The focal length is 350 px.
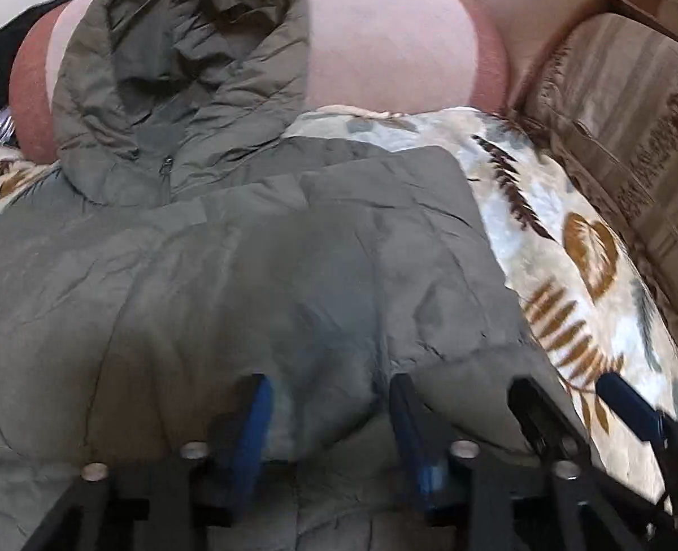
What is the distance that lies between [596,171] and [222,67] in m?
0.55

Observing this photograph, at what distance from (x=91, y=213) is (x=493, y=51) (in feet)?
2.02

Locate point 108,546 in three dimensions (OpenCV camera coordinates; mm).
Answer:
(-44, 51, 39)

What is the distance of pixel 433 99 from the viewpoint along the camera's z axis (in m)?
0.48

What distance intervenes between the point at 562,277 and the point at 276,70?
336 mm

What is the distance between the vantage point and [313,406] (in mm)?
180

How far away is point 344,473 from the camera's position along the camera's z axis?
0.538 feet

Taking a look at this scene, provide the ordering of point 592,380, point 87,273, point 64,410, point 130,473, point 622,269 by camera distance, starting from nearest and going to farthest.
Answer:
point 130,473 → point 64,410 → point 87,273 → point 592,380 → point 622,269

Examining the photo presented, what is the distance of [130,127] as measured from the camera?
0.898ft

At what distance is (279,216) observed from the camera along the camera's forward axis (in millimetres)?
239

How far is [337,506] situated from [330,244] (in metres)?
0.16

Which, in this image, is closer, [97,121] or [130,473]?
[130,473]

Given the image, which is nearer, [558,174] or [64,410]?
[64,410]

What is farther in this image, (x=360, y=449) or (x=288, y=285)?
(x=288, y=285)

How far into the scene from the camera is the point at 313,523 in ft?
0.48

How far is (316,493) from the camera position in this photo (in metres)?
0.16

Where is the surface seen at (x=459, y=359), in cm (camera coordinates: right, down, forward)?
(7.9, 5.4, 21.4)

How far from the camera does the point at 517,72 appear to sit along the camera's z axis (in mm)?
489

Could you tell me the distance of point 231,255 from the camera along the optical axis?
213 millimetres

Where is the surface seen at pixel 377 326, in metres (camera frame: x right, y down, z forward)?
(0.023, 0.031, 0.205)

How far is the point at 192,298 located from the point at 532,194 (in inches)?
15.90

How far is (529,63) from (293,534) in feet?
2.33

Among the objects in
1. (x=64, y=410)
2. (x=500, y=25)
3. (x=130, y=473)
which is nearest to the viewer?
(x=130, y=473)
